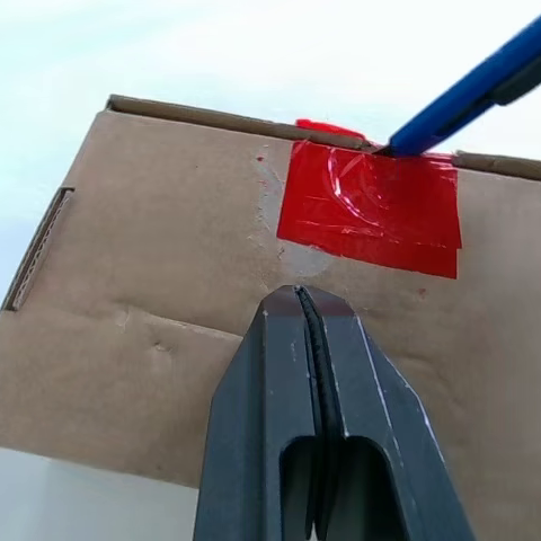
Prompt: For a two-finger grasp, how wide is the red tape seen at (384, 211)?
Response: The red tape seen at (384, 211) is roughly 0.047 metres across.

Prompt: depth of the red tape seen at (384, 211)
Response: The z-distance from the camera to the red tape seen at (384, 211) is 0.120 metres.

